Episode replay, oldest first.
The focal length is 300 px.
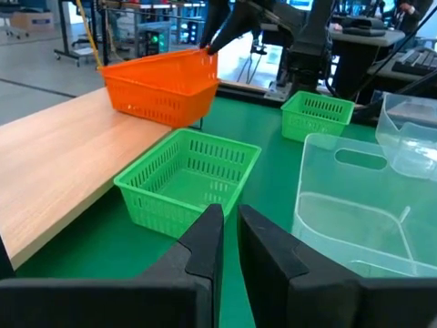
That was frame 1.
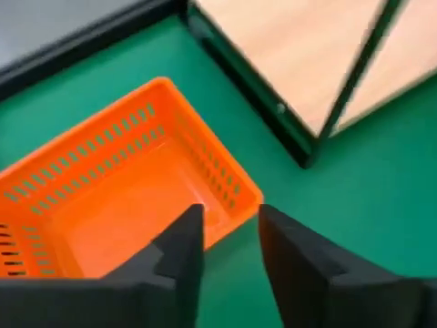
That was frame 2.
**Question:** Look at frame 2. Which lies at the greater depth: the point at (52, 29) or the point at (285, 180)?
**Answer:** The point at (52, 29)

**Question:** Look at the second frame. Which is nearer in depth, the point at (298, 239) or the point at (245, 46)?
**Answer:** The point at (298, 239)

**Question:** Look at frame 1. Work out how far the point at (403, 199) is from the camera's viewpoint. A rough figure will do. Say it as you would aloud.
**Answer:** Thirty-five centimetres

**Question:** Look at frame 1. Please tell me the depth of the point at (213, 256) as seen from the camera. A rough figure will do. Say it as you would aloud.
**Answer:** Seven centimetres

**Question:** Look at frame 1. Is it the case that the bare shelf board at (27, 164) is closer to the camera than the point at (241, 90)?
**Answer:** Yes

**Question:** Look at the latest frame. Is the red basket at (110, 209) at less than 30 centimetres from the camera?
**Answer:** Yes

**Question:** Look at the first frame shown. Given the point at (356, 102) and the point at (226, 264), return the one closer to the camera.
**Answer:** The point at (226, 264)

